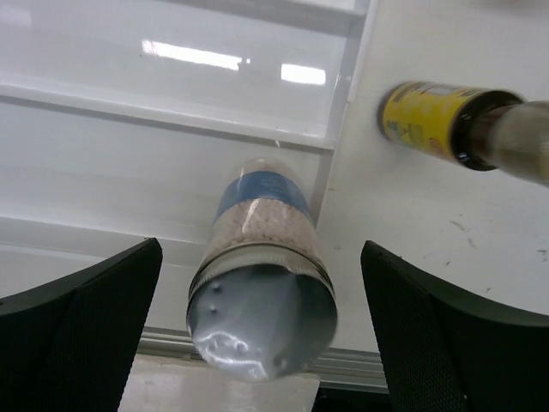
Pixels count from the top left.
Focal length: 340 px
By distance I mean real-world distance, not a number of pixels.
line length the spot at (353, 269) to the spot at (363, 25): 19.0cm.
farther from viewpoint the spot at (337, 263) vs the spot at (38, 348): The spot at (337, 263).
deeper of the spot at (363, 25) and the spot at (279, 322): The spot at (363, 25).
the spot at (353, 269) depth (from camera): 29.4cm.
